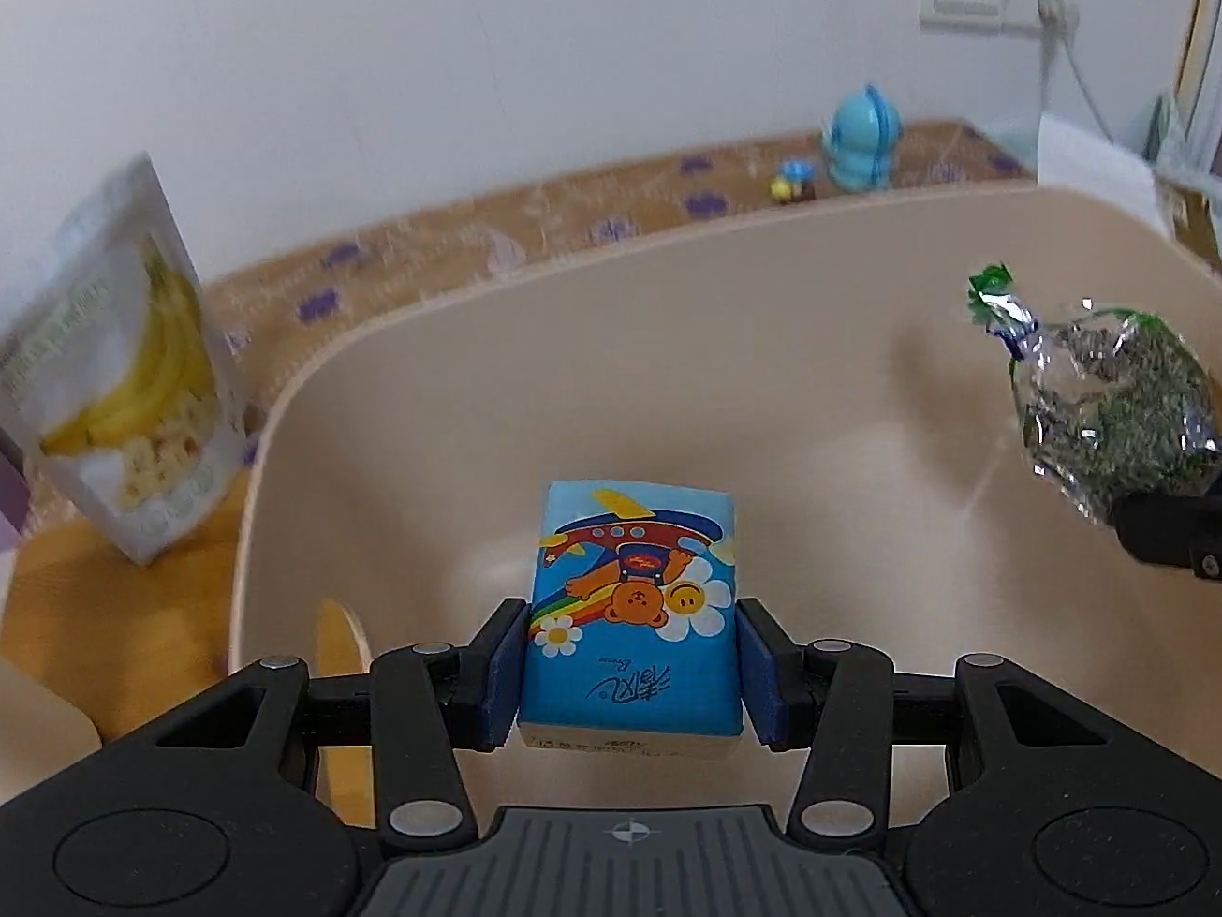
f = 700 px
[request] Hey, how wide's the blue tissue pack? Roughly is fine.
[reply] 0.04 meters
[request] Would you say the beige plastic bin at (798, 361) or the blue tissue pack is farther from the camera?
A. the beige plastic bin
B. the blue tissue pack
[reply] A.
